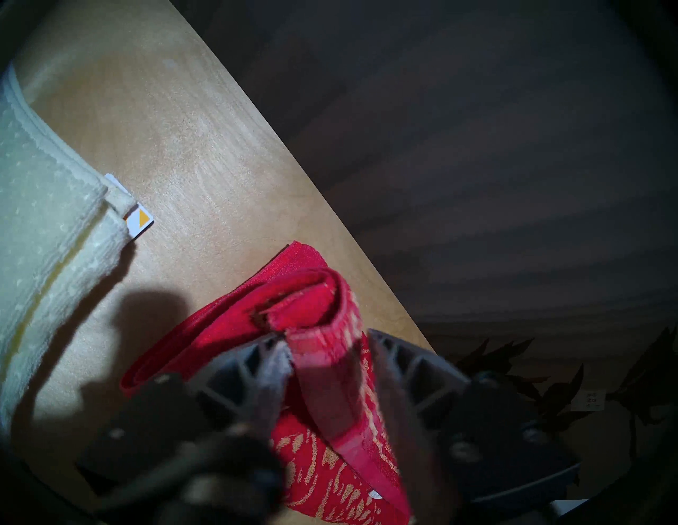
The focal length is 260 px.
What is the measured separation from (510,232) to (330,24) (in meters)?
0.76

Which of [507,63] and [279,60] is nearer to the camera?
[507,63]

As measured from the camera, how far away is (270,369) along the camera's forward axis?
9.1 centimetres

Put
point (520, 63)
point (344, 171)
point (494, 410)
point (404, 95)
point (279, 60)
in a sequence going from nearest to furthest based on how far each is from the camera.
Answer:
point (494, 410) < point (520, 63) < point (404, 95) < point (279, 60) < point (344, 171)

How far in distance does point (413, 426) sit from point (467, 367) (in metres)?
1.10

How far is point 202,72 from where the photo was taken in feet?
0.61

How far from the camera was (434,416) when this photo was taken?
68 mm

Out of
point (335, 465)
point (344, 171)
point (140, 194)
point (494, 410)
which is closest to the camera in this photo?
point (494, 410)

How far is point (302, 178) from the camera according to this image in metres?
0.25

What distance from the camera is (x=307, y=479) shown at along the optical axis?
174 millimetres

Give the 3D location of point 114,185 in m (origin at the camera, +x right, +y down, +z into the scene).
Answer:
(-0.127, -0.044, 0.130)

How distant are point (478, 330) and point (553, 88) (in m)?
0.93

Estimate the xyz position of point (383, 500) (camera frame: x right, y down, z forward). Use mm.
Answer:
(52, 254, 233)

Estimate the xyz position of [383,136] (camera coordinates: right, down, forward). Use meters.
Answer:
(0.141, -0.361, 0.727)

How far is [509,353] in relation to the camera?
0.91 m

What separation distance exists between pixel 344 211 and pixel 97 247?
3.005 feet

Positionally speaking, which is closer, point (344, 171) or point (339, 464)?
point (339, 464)

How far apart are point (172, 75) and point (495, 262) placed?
0.94 meters

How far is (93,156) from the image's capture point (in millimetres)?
130

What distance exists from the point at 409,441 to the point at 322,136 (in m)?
0.88

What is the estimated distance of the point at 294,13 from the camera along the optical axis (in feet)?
1.85

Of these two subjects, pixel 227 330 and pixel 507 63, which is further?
pixel 507 63

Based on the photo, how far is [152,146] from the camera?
15.7cm
